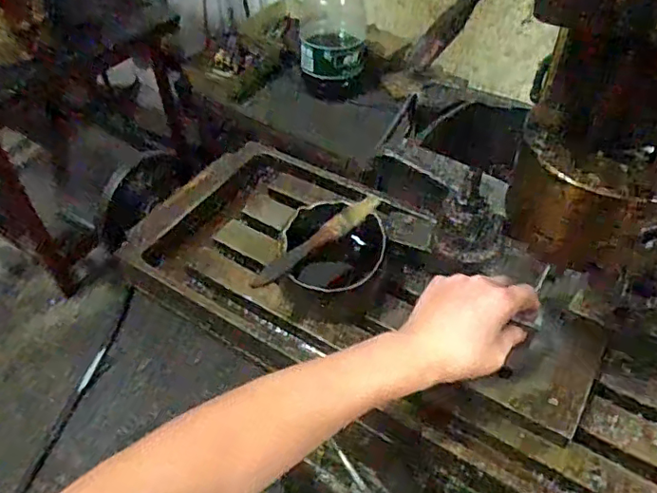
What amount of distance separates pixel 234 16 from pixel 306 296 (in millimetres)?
1913

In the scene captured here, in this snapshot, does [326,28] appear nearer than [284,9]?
Yes

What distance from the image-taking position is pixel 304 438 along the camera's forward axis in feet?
1.139

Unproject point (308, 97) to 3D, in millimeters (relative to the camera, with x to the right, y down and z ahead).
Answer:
(-59, -430, 1623)

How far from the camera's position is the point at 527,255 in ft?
1.693

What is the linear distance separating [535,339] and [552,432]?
82 mm

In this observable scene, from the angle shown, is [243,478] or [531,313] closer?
[243,478]

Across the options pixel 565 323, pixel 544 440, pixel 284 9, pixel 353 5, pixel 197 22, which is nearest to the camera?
pixel 544 440

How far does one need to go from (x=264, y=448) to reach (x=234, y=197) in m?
0.412

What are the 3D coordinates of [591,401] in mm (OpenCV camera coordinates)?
(218, 128, 474)

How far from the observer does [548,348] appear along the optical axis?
498 millimetres

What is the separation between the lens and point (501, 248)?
520 millimetres

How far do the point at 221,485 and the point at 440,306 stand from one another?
20.7cm

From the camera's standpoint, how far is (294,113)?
5.404 feet

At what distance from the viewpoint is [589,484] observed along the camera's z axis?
17.09 inches

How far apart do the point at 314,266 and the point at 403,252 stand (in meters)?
0.096

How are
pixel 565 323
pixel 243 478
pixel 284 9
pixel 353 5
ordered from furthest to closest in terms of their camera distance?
1. pixel 284 9
2. pixel 353 5
3. pixel 565 323
4. pixel 243 478

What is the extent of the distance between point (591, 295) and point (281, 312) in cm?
28.6

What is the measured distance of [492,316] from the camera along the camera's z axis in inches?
16.55

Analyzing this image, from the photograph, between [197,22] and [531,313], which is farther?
[197,22]

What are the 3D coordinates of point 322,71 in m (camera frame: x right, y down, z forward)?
(-0.018, -0.485, 1.564)

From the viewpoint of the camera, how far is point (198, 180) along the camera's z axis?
0.706 meters

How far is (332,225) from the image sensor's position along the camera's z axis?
0.541m
